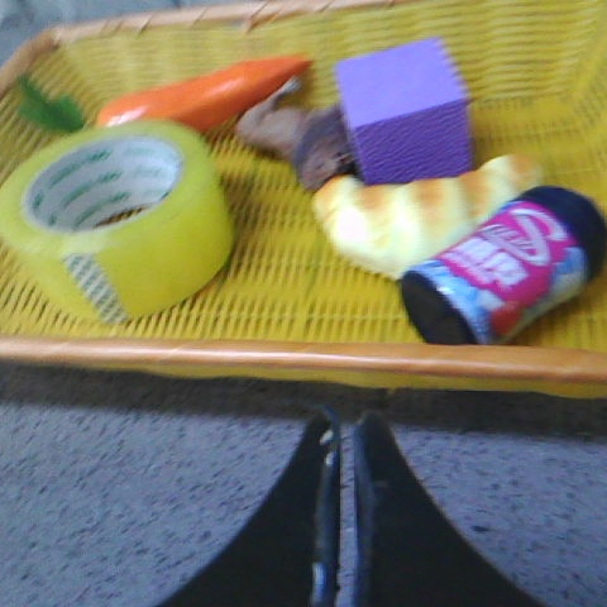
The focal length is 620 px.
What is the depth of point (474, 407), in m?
0.27
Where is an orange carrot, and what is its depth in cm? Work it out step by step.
Pixel: (201, 92)
Endpoints: (198, 76), (212, 127)
Span in pixels = √((212 − 198)² + (127 − 76)²) = 53 px
Physical span ≈ 3.2 cm
Distance from the camera = focal length × physical span ÷ span in pixels = 620 × 3.2 ÷ 53 = 37.4 cm
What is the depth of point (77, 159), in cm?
34.6
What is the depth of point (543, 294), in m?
0.24
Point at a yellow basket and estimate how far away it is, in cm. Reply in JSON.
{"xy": [310, 361], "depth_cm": 20.2}
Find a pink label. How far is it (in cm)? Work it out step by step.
Pixel: (505, 266)
Endpoints: (483, 223), (544, 294)
Span in pixels = √((544 − 483)² + (294 − 223)²) = 94 px
Physical span ≈ 3.8 cm
Distance from the camera = focal length × physical span ÷ span in pixels = 620 × 3.8 ÷ 94 = 25.1 cm
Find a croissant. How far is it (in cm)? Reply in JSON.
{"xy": [416, 209], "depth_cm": 28.4}
